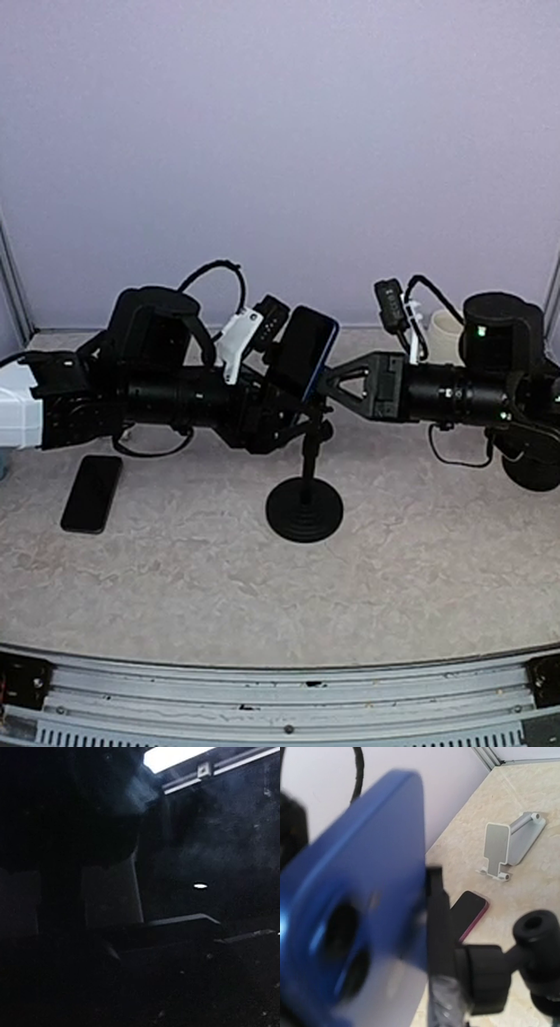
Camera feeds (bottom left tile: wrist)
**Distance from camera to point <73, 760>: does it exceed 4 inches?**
nope

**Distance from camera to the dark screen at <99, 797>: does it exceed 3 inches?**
nope

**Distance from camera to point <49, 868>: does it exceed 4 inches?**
nope

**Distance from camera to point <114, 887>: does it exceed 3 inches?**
nope

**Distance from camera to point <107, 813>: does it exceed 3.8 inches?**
nope

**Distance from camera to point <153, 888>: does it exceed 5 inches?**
nope

